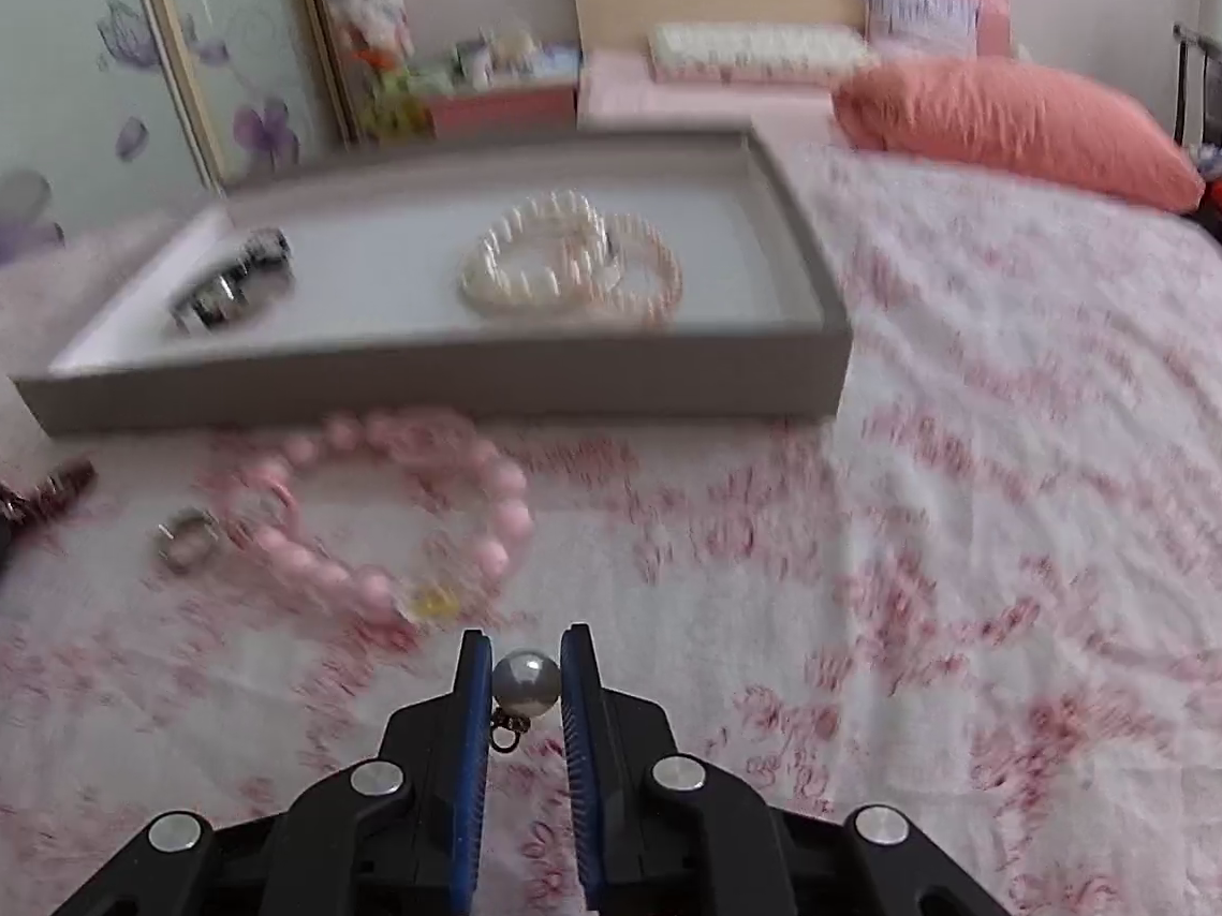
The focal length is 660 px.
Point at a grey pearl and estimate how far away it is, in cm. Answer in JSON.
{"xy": [525, 679], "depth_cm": 11.7}
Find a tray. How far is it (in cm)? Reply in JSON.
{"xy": [745, 350], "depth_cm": 16.9}
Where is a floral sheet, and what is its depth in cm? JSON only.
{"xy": [1061, 597], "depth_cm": 13.0}
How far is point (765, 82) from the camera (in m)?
1.411
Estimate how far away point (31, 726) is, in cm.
14.5
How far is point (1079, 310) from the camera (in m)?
0.213
